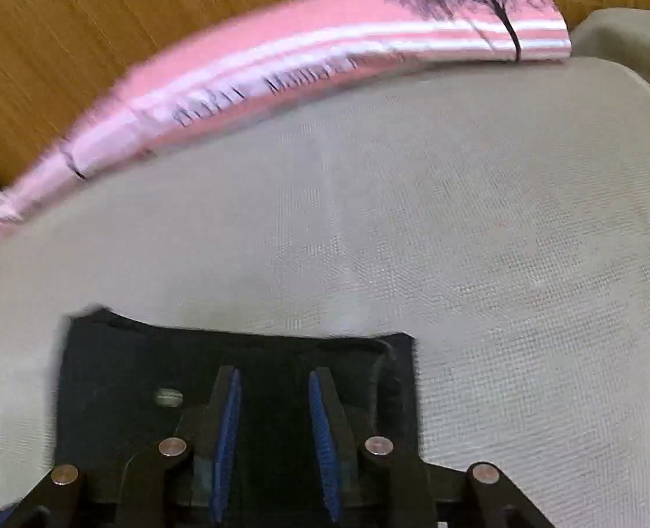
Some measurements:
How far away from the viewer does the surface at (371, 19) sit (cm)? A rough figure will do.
32 centimeters or so.
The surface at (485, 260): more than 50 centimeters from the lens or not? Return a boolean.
False
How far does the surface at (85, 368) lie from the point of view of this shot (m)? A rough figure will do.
Roughly 0.20 meters from the viewpoint.
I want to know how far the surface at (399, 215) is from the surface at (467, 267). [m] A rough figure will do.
Looks like 0.06 meters.
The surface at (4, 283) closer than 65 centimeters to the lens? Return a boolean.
True
